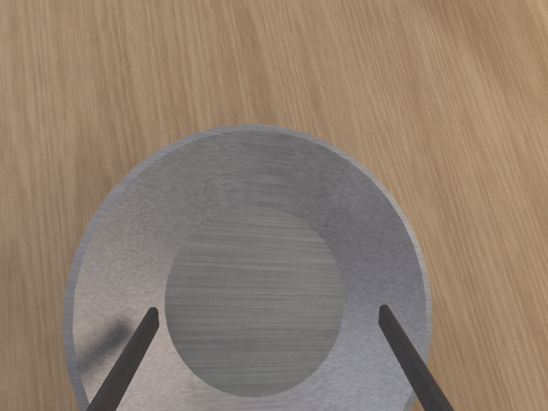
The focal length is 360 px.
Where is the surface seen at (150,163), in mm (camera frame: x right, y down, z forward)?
(-47, -16, 138)

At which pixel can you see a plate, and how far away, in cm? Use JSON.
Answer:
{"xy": [248, 279], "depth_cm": 15.8}

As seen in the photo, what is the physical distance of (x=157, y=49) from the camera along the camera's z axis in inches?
6.95

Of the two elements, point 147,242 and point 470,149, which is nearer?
point 147,242

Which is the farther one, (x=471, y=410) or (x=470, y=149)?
(x=470, y=149)

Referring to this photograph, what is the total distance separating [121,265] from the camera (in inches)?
5.32

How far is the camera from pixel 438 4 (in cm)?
23.9

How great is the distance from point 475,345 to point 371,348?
68mm

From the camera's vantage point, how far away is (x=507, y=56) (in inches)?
9.66

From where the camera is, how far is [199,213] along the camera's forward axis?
0.157 m

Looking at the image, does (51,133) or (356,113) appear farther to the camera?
(356,113)

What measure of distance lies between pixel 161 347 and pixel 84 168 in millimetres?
82

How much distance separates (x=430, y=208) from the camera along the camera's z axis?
0.198 metres

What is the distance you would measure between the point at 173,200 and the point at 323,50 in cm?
12.4

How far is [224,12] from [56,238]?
14.0cm

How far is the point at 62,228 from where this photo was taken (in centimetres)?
14.7

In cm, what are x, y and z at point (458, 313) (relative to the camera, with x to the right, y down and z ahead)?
(9.6, 5.6, 18.8)

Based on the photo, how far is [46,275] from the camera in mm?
141
